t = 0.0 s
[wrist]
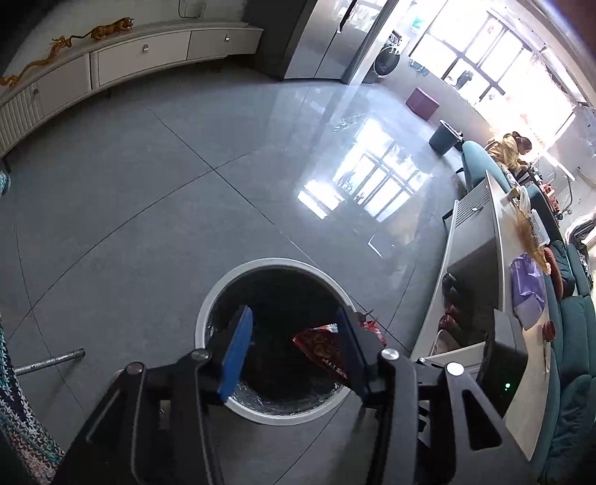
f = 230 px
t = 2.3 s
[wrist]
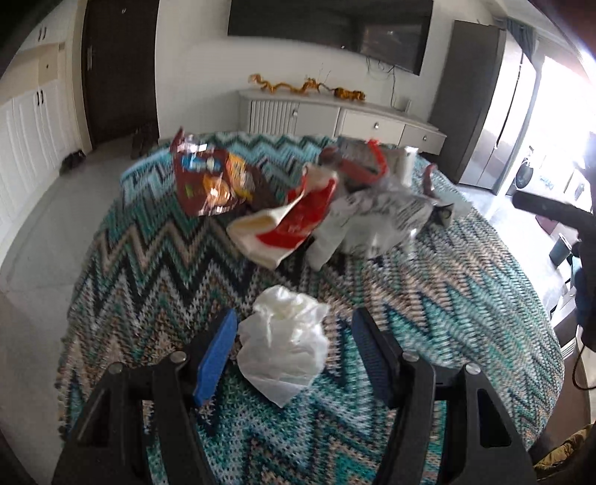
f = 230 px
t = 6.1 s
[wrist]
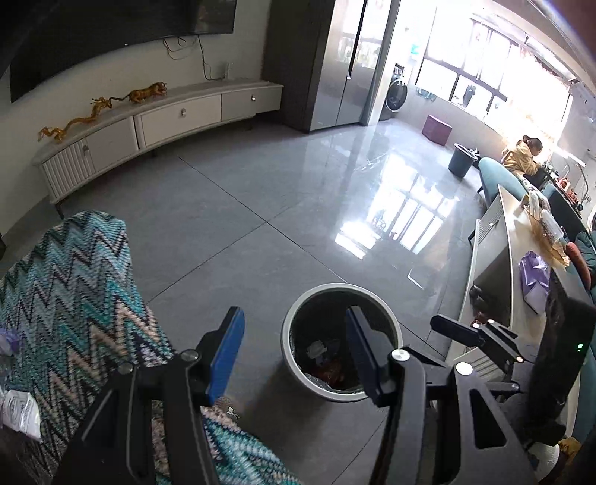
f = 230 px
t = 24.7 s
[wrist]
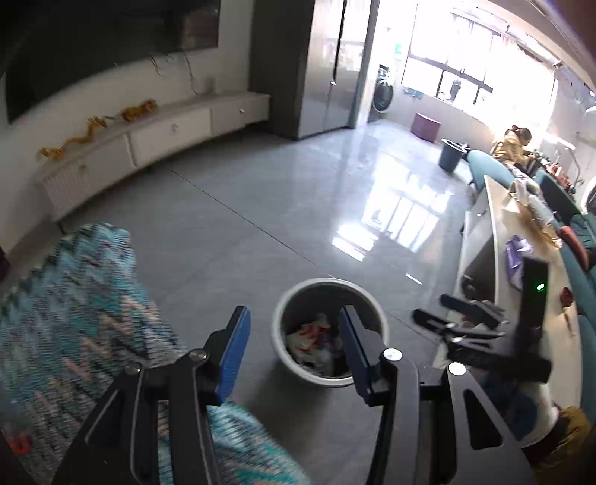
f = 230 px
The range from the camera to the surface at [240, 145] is 1.614 metres.
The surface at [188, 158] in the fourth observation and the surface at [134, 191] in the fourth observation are 0.475 metres apart.
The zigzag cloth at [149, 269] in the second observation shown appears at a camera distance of 0.165 metres.
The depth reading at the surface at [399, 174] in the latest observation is 1.619 metres.
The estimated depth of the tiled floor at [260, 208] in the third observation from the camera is 1.007 metres.
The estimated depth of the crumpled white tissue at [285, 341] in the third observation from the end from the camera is 0.120 metres.
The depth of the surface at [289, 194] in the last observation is 1.210 metres.
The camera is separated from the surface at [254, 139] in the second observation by 0.371 metres.
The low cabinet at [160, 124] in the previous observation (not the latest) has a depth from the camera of 1.018 metres.
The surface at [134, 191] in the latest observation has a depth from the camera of 1.117 metres.
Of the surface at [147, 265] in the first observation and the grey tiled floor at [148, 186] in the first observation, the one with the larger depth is the grey tiled floor at [148, 186] in the first observation.
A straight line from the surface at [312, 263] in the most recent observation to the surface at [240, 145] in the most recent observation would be 1.232 metres long.
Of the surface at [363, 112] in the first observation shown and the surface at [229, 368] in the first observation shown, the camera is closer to the surface at [229, 368] in the first observation shown.
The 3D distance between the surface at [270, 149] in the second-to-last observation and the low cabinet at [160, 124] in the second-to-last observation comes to 0.748 metres.
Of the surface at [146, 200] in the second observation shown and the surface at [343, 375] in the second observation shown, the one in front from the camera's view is the surface at [343, 375] in the second observation shown.
